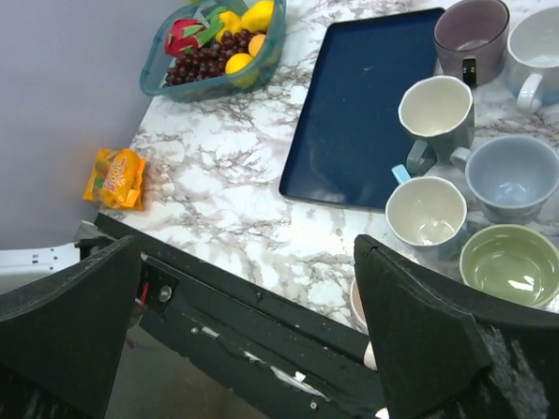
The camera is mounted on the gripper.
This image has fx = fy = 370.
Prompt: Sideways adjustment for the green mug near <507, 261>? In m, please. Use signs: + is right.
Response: 0.291

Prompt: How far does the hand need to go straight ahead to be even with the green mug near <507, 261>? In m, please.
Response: 0.129

